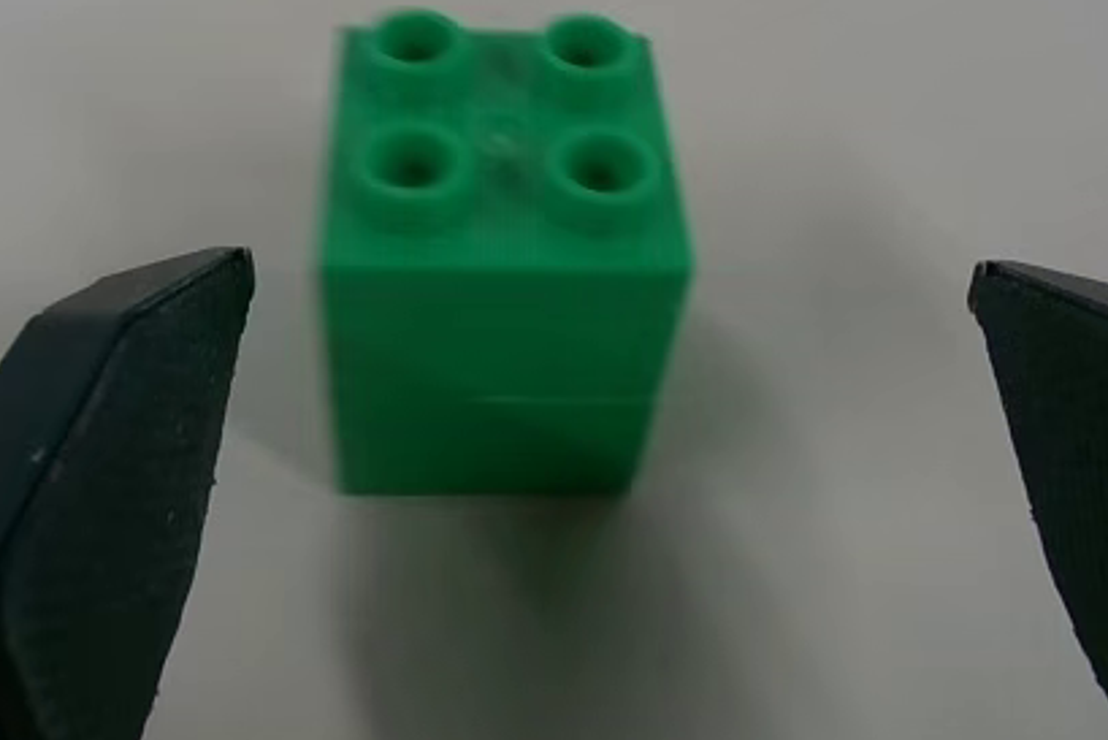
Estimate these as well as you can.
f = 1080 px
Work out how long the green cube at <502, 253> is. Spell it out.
Fifty-one millimetres.
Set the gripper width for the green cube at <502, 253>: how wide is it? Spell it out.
Thirty-three millimetres.
